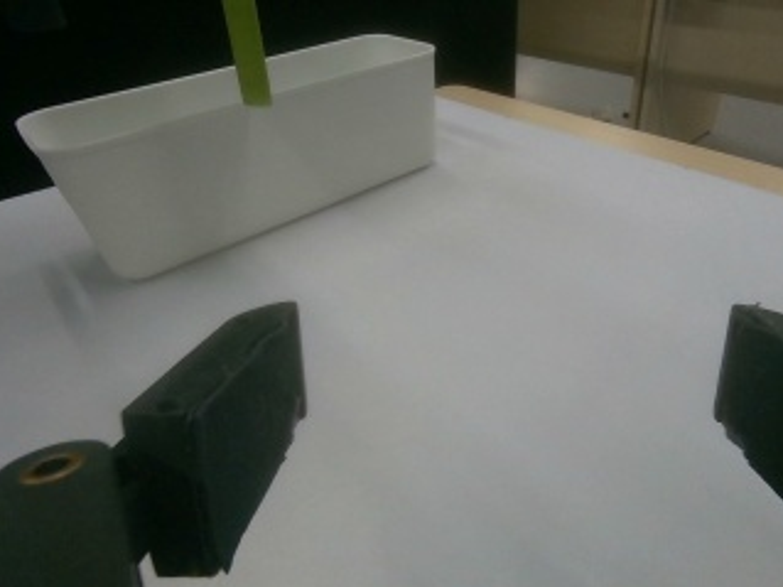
The actual length of the white bin is close to 25 centimeters.
The white bin appears at a camera distance of 33 centimeters.
